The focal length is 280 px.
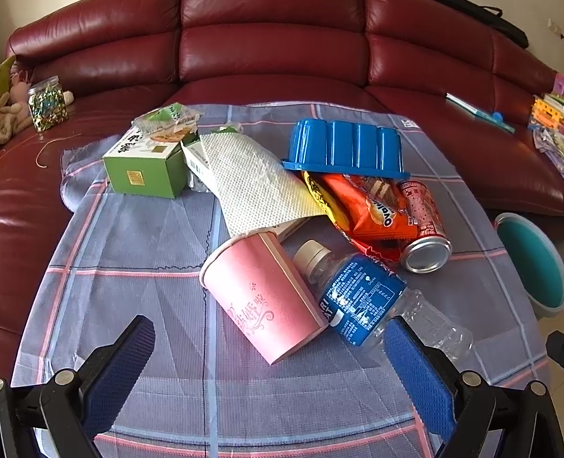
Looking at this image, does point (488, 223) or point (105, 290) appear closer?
point (105, 290)

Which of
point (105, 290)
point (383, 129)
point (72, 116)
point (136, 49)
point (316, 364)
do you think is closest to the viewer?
point (316, 364)

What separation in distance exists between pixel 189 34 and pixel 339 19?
579mm

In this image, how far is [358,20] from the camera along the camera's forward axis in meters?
0.872

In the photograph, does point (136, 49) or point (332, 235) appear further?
point (136, 49)

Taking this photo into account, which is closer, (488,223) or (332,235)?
(332,235)

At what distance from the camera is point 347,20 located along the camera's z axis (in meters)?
0.869

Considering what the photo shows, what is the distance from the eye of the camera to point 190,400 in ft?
0.585

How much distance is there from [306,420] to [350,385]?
0.045m

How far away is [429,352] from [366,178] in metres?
0.226

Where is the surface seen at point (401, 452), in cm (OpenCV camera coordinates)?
(9.7, 17.2, 15.2)

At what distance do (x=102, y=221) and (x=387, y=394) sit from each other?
1.177 ft

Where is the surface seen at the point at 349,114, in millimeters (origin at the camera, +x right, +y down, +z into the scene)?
(138, -232, 527)

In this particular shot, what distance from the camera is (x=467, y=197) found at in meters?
0.376

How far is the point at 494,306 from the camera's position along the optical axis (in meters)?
0.246

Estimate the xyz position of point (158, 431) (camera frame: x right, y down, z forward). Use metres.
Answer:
(-0.091, 0.152, 0.156)

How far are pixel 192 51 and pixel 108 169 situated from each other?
2.646 feet

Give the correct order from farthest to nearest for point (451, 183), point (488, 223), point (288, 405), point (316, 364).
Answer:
point (451, 183), point (488, 223), point (316, 364), point (288, 405)

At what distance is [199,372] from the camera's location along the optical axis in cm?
19.5

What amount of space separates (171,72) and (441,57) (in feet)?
3.669

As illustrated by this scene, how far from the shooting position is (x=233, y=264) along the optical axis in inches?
7.68

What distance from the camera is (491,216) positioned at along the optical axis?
70.1 cm

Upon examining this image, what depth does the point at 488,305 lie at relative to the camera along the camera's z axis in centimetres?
24.7
